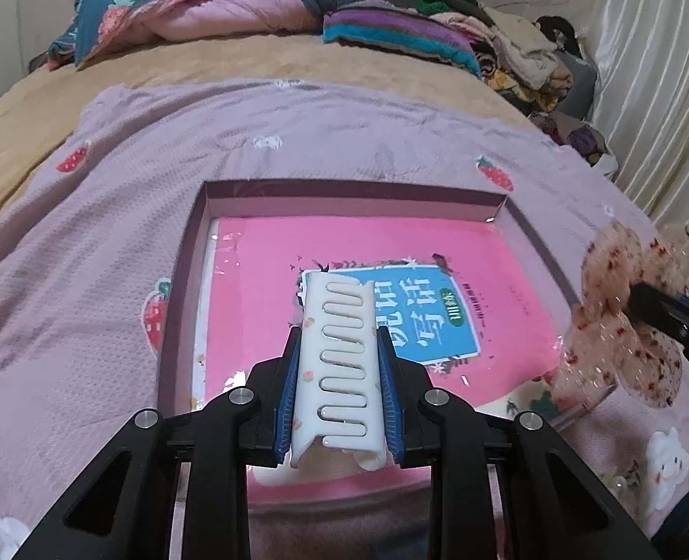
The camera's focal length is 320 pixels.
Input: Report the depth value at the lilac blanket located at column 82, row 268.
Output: The lilac blanket located at column 82, row 268 appears at a camera distance of 19 cm.
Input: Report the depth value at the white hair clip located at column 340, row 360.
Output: The white hair clip located at column 340, row 360 appears at a camera distance of 10 cm.
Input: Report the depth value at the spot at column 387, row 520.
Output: The spot at column 387, row 520 appears at a camera distance of 14 cm.
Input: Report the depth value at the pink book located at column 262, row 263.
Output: The pink book located at column 262, row 263 appears at a camera distance of 23 cm.
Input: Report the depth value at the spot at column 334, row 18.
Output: The spot at column 334, row 18 appears at a camera distance of 80 cm.
